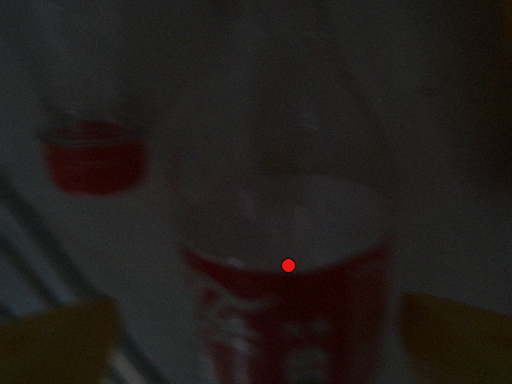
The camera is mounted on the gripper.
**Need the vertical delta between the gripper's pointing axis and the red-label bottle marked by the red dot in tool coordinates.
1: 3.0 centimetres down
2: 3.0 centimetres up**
2

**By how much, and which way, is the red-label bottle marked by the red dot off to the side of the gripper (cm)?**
0.6 centimetres to the right.

